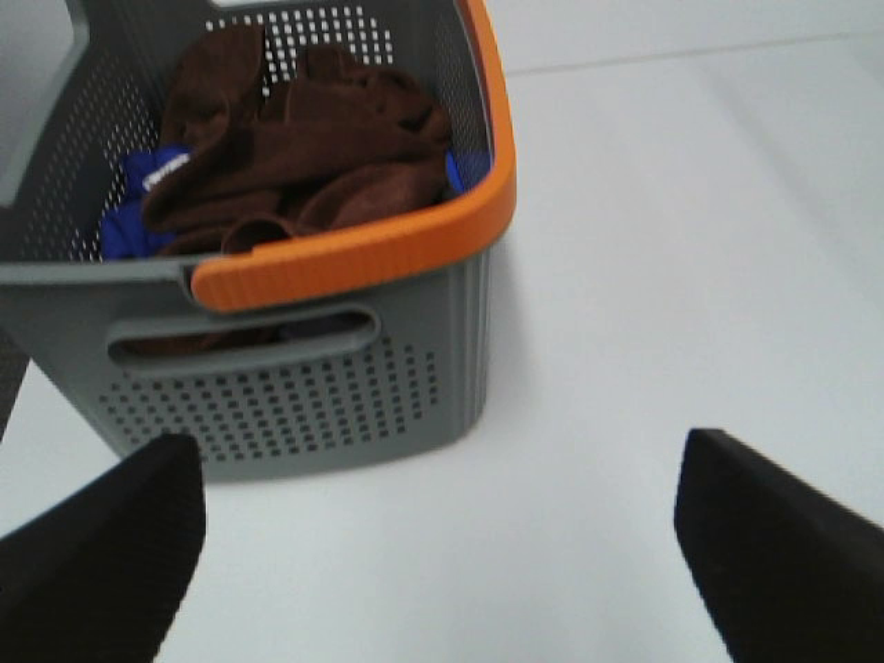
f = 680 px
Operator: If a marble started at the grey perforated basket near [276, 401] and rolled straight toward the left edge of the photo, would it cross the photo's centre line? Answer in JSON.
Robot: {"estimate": "no"}
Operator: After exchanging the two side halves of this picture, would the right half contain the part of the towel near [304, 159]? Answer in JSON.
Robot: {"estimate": "yes"}
